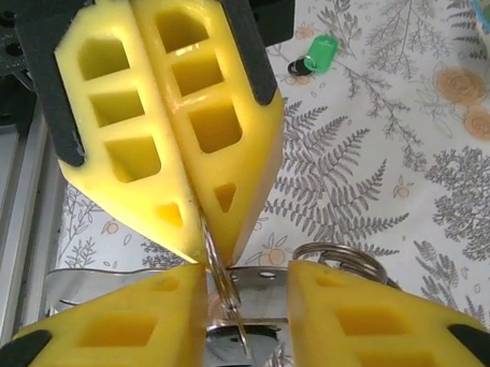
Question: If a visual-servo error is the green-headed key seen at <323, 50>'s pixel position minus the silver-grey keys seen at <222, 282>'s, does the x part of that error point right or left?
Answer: right

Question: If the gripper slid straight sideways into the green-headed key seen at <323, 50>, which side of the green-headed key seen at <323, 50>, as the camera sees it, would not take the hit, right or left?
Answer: right

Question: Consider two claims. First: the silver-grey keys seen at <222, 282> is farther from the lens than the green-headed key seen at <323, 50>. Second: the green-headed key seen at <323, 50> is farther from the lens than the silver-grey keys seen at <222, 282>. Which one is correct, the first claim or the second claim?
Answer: the second claim

